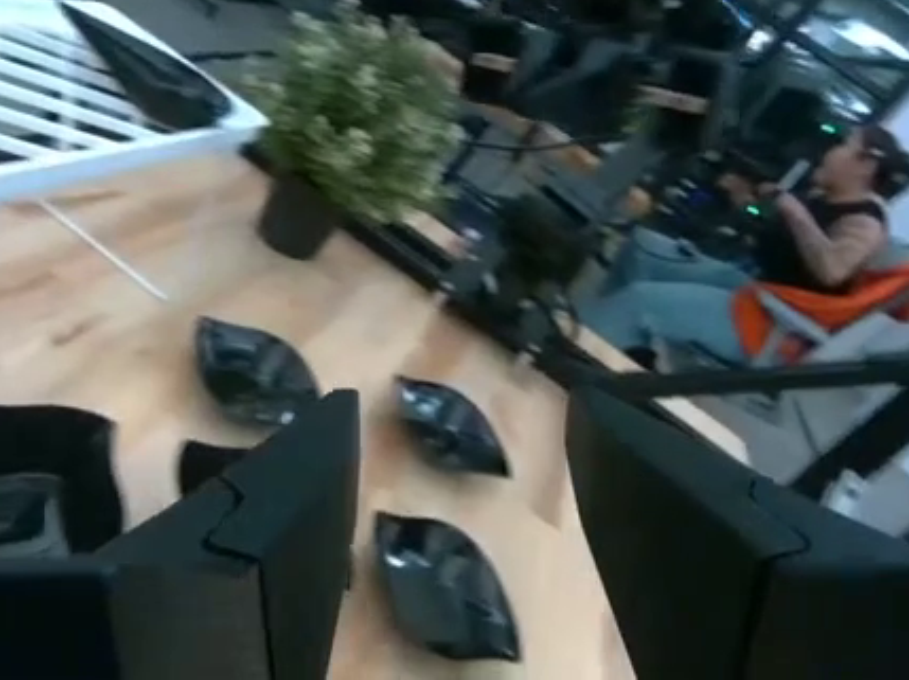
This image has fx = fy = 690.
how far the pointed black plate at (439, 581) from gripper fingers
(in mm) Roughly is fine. 318 millimetres
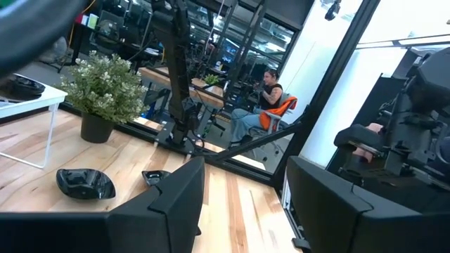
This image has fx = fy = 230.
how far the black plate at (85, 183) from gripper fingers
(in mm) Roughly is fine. 405 millimetres
